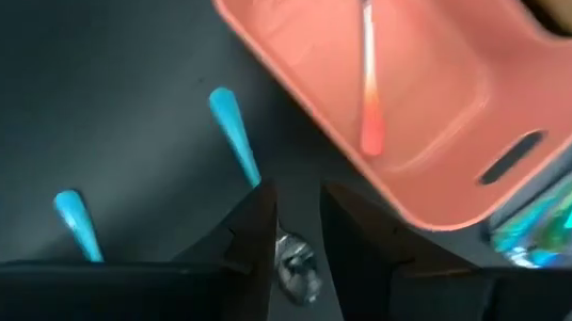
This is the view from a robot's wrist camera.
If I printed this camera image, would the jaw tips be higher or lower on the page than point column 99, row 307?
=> higher
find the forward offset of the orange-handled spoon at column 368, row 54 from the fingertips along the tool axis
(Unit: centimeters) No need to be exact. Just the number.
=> 16
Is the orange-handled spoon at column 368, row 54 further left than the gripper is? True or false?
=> false
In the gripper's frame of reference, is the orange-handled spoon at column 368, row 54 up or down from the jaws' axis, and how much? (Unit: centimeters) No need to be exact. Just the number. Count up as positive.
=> 2
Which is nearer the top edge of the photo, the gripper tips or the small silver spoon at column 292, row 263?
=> the gripper tips
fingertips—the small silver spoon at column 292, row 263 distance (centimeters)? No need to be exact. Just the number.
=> 18
